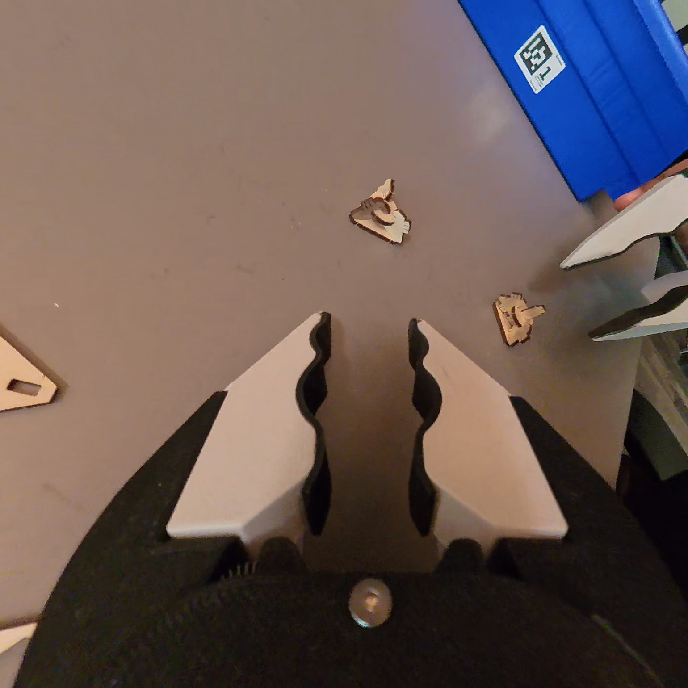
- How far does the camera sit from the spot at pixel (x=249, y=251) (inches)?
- approx. 6.0 in
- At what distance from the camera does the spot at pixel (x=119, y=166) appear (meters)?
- approx. 0.138 m
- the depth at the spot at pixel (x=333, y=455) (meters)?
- approx. 0.143 m
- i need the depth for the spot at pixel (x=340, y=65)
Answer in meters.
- approx. 0.221 m
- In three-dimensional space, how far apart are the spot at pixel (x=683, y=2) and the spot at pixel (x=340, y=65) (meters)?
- approx. 6.271 m
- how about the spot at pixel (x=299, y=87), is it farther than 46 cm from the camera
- no
